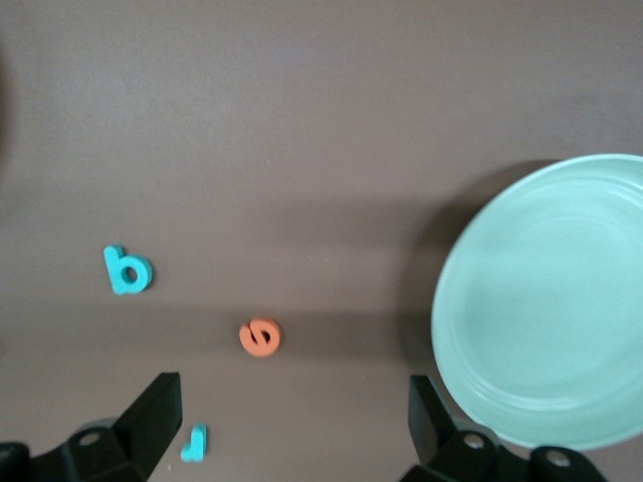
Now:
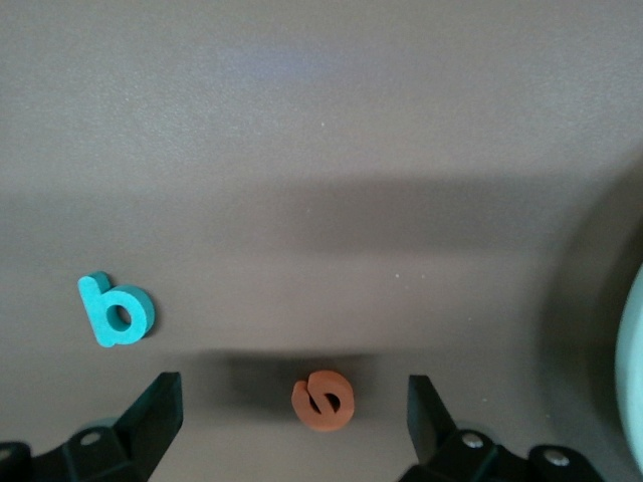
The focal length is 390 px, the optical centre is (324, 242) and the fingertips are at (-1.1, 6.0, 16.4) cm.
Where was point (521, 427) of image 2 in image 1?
[385, 358]
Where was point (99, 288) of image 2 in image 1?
[118, 255]
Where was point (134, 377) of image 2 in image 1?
[135, 316]
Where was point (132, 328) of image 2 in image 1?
[137, 283]
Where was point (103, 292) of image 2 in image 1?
[120, 258]
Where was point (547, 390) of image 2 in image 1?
[402, 337]
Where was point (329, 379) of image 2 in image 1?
[264, 321]
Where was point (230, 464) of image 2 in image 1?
[195, 378]
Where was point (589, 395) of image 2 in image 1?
[427, 341]
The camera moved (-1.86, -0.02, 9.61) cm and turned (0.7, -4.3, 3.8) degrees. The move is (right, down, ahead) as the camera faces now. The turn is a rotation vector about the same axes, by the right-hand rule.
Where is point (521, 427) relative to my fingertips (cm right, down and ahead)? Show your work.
Same point in image 1: (385, 358)
Lens distortion: small
With the camera's turn undone = (385, 358) rotated by (-0.7, 4.3, -3.8) degrees = (424, 360)
Parallax in x = 424 - 521 = -97 px
Pixels from centre = 424 - 324 = 100 px
Depth = (focal length * move right - pixels from centre * move ahead) / parallax = (390 * (-1.86) - 100 * 9.61) / (-97) = (-725.4 - 961) / (-97) = -1686.4 / (-97) = 17.4 cm
Right of the camera: about 8.9 cm
Down from the camera: about 8.4 cm
From the fingertips = (right, down, depth) - fingertips = (8.9, 8.4, 17.4) - (-1.1, 6.0, 16.4) = (10.0, 2.4, 1.0) cm
Between the fingers? no
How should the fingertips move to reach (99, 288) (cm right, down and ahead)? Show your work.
Same point in image 1: (118, 255)
Lens distortion: small
With the camera's turn undone = (118, 255) rotated by (-0.7, 4.3, -3.8) degrees = (155, 271)
Parallax in x = 155 - 99 = 56 px
Pixels from centre = 155 - 324 = -169 px
Depth = (focal length * move right - pixels from centre * move ahead) / parallax = (390 * (-1.86) - (-169) * 9.61) / 56 = (-725.4 - (-1624.09)) / 56 = 898.69 / 56 = 16.0 cm
Right of the camera = (x - centre x) * depth / focal length = (99 - 324) * 16.0 / 390 = -9.2 cm
Down from the camera = (y - centre y) * depth / focal length = (288 - 242) * 16.0 / 390 = 1.9 cm
From the fingertips = (right, down, depth) - fingertips = (-9.2, 1.9, 16.0) - (-1.1, 6.0, 16.4) = (-8.1, -4.1, -0.4) cm
Between the fingers? no
